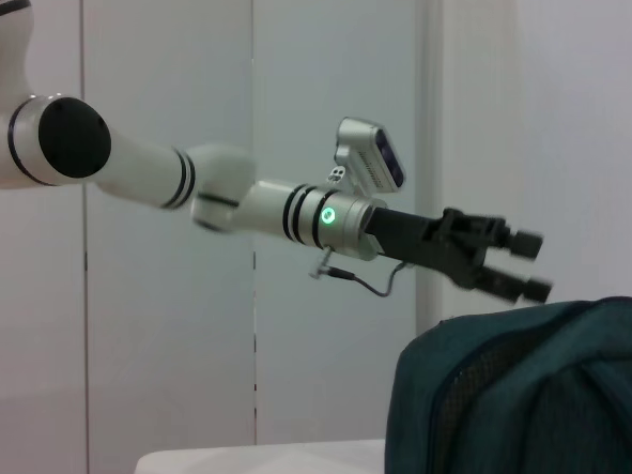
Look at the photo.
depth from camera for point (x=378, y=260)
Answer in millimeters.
Point (x=378, y=260) sits about 1510 millimeters away.
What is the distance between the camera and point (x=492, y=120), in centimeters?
It's about 113.6 centimeters away.
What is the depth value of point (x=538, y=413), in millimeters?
Approximately 319 millimeters.
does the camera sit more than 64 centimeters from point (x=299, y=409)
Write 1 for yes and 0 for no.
1
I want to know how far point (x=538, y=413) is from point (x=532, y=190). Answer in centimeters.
Close to 72.8 centimeters.
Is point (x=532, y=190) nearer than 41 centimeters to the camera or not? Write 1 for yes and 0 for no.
0
